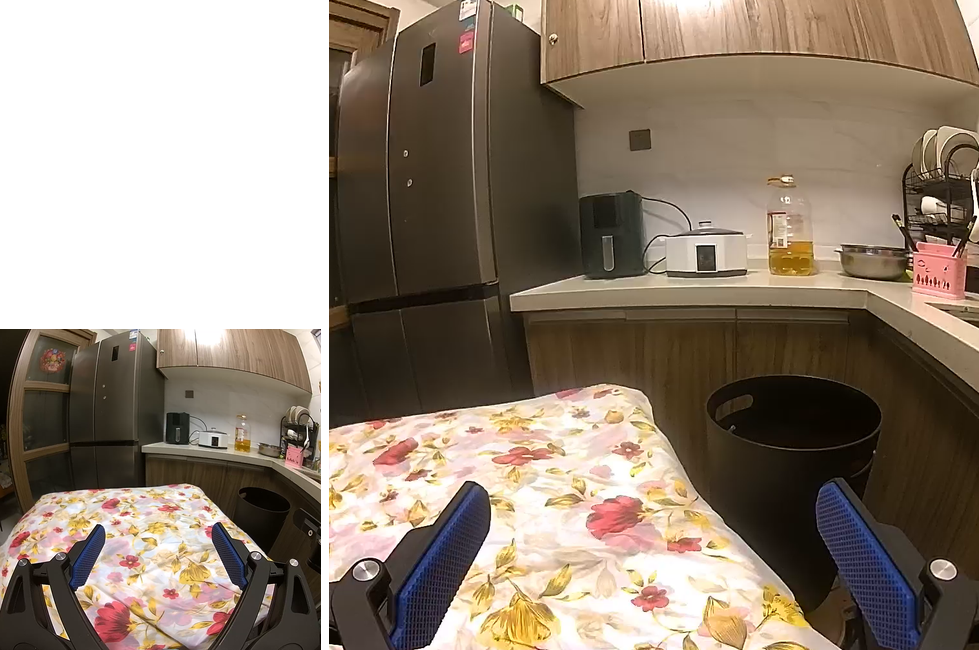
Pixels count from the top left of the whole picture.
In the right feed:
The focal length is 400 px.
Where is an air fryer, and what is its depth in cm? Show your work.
Pixel: (613, 236)
Edge pixels: (579, 237), (644, 233)
Size in the image = sqrt((644 - 579)**2 + (237 - 233)**2) = 65 px
True size ~ 22.5 cm
Depth = focal length * true size / size in the image = 400 * 22.5 / 65 = 138.5 cm
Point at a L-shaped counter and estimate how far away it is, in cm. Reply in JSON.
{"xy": [945, 336], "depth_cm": 45.1}
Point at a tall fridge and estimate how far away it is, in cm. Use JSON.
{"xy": [442, 213], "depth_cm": 93.2}
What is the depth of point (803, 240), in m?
1.194
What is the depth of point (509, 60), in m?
0.892
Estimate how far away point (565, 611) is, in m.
0.290
